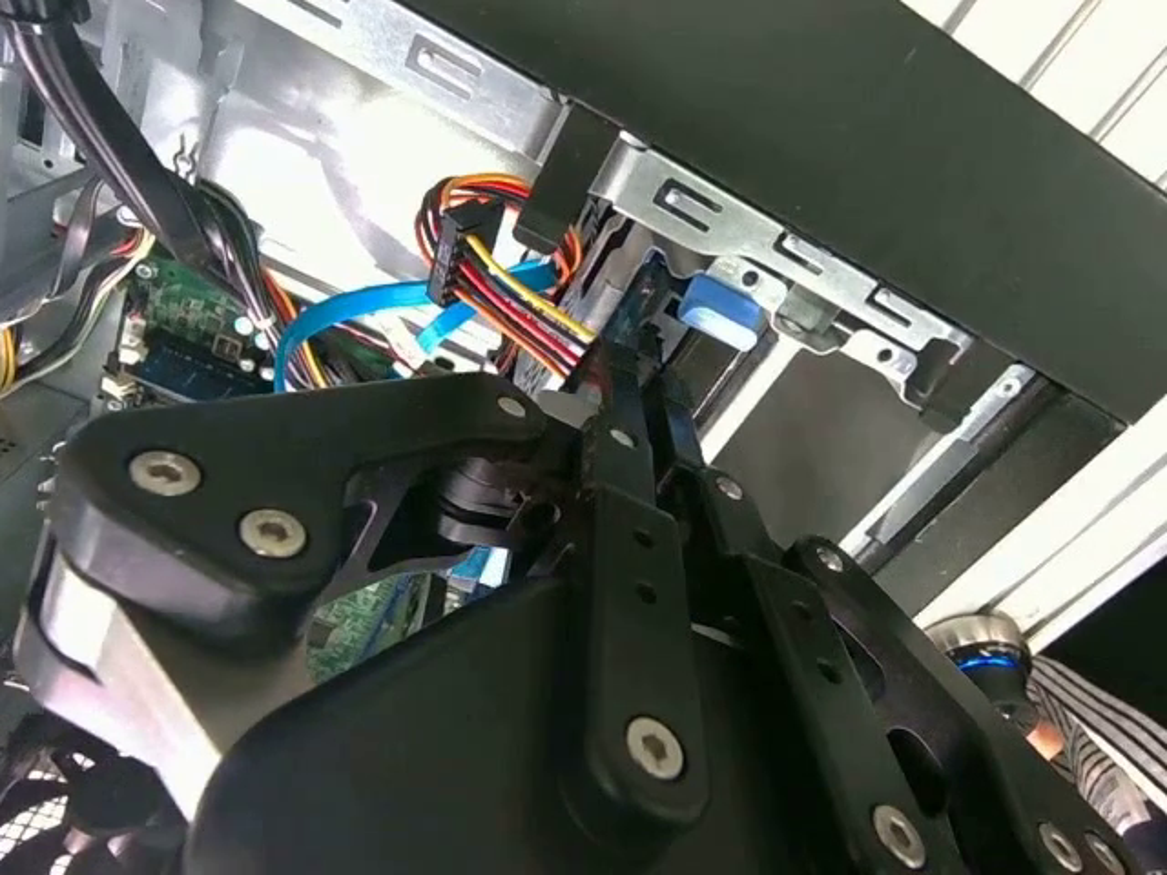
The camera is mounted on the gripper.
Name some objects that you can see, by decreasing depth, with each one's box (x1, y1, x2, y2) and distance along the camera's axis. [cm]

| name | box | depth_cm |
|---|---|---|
| green circuit board | [308, 574, 429, 684] | 40.5 |
| black computer fan | [0, 713, 181, 875] | 32.3 |
| green circuit board | [139, 259, 243, 339] | 29.9 |
| black cable bundle | [20, 257, 124, 374] | 28.6 |
| black cable bundle | [46, 177, 104, 301] | 21.7 |
| multicolored power cable | [416, 173, 594, 376] | 15.6 |
| blue plastic latch | [678, 275, 766, 352] | 14.5 |
| black cable bundle | [0, 0, 213, 268] | 14.3 |

